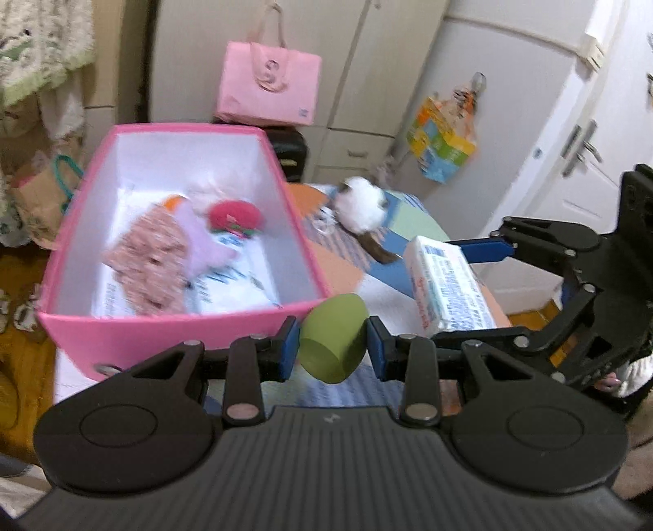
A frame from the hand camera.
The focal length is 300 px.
[INFO] depth margin the door near column 578, row 134 over the pink patterned cloth near column 150, row 262: 427 millimetres
[INFO] foreground pick, the pink box near column 163, row 331 vs the point at column 539, row 82: the pink box near column 163, row 331
[INFO] excess range of the red plush near column 234, row 215 relative to the lilac plush near column 199, row 240: 76 millimetres
[INFO] nearer the camera, the patchwork cover near column 391, row 302 or the pink tote bag near column 269, row 81: the patchwork cover
[INFO] lens-to-white fluffy plush near column 362, row 201 distance: 422 millimetres
[INFO] depth reading for the green egg-shaped sponge near column 332, row 336: 147 millimetres
[INFO] sensor-to-point at column 369, row 224 distance: 432 millimetres
[INFO] the point at column 143, row 94 behind the point at column 274, row 254 (depth): 617 millimetres
